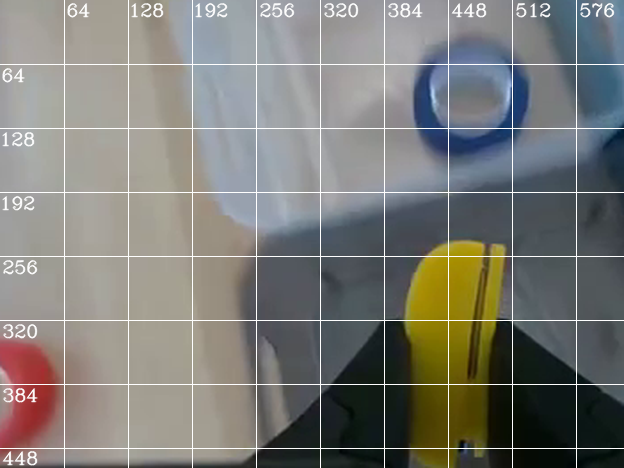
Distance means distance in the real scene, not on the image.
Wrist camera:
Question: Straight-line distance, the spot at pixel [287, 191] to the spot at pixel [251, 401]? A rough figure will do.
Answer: Just about 118 millimetres.

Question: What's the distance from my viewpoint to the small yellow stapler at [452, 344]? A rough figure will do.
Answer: 98 millimetres, roughly.

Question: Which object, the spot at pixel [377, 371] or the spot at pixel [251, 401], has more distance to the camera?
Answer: The spot at pixel [251, 401], by depth.

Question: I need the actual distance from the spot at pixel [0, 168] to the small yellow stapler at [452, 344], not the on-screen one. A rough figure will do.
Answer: Estimated: 370 millimetres.

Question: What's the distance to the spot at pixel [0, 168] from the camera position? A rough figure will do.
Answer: It's 391 millimetres away.

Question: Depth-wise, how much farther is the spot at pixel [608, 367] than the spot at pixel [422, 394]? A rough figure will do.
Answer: Looks like 175 millimetres.

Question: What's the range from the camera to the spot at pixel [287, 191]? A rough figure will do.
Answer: Its depth is about 340 millimetres.

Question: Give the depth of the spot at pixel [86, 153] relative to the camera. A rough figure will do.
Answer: Approximately 379 millimetres.

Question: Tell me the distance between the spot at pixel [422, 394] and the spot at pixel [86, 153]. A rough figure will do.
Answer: About 332 millimetres, straight-line.

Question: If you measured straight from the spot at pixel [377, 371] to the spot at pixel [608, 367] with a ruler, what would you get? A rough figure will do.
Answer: It comes to 241 millimetres.

